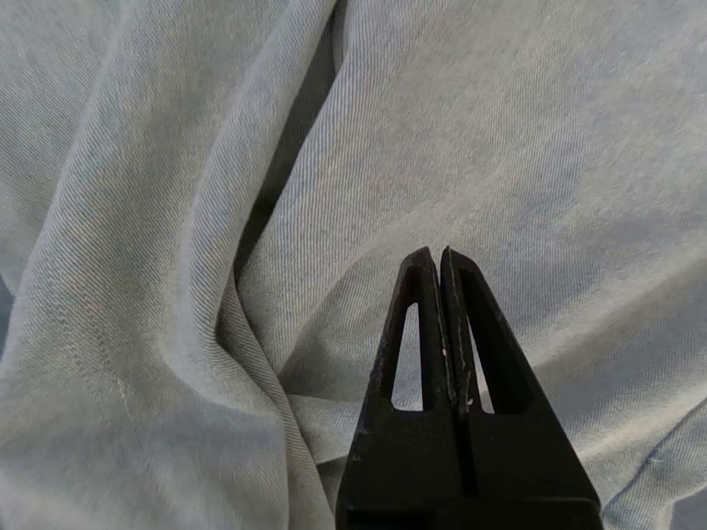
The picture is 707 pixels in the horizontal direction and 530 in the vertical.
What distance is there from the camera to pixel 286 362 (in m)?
0.174

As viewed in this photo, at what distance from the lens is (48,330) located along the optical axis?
0.157m

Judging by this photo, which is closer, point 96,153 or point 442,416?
point 442,416

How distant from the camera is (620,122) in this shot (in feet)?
0.560

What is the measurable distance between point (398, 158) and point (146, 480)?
0.142 m

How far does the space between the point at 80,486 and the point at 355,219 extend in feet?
0.420

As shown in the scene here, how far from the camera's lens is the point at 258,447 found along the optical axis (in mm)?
167

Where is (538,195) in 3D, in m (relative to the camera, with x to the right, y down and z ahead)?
(0.071, -0.027, 0.175)

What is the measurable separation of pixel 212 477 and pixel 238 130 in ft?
0.387

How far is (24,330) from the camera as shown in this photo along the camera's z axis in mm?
156

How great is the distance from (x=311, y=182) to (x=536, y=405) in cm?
10.2

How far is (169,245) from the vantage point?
0.545 ft

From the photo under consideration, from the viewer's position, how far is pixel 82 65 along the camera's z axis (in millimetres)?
182

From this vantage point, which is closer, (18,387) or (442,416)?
(442,416)

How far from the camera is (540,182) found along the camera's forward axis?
175mm

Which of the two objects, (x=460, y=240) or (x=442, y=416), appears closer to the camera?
(x=442, y=416)

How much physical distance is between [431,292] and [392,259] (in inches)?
2.51

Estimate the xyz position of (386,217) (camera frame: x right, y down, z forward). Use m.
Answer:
(0.012, -0.016, 0.163)

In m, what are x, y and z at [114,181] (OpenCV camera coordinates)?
(-0.075, -0.026, 0.156)

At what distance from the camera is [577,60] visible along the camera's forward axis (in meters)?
0.170
